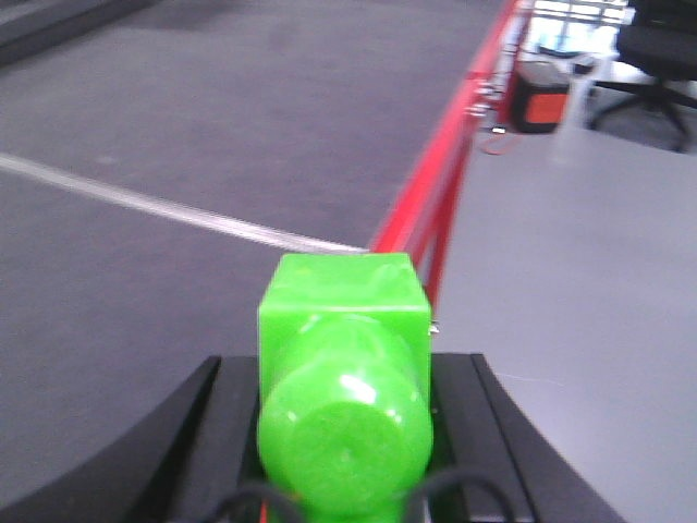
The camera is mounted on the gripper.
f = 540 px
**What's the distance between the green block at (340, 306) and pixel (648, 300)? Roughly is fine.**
189 centimetres

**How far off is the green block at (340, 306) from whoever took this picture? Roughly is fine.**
10 centimetres

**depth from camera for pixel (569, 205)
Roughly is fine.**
209 centimetres

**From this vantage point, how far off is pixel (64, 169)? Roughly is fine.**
82 centimetres

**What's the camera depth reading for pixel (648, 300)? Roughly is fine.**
170 centimetres

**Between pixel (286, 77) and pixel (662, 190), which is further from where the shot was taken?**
pixel (662, 190)

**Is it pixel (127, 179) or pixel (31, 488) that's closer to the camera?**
pixel (31, 488)

